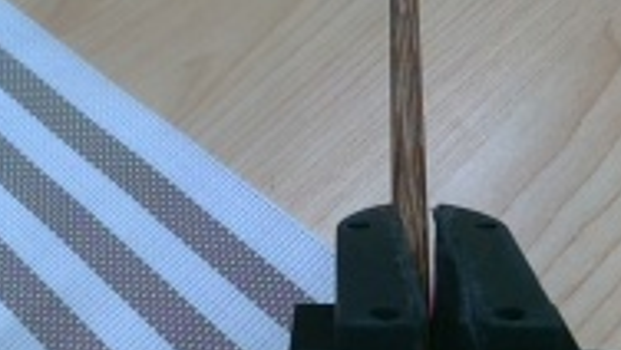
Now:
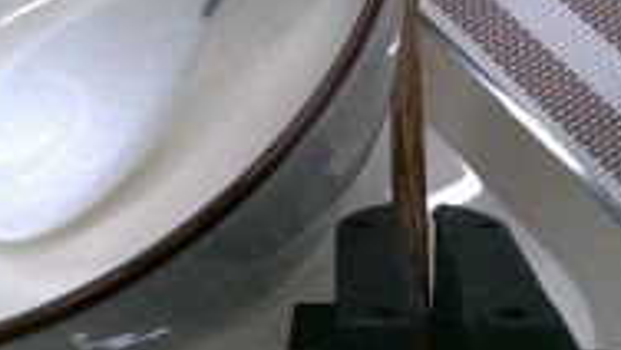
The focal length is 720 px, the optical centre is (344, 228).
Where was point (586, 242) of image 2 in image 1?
out of view
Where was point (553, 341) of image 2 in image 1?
on the gripper
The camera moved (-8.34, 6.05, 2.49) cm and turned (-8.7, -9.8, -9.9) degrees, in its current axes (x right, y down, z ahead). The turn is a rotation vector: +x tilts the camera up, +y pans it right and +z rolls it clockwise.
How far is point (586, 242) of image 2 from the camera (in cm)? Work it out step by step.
In image 1: out of view, so can't triangulate
Estimated depth ≈ 13.0 cm
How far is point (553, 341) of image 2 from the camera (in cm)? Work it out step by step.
In image 1: it moves with the camera, so can't triangulate
Estimated depth ≈ 7.6 cm
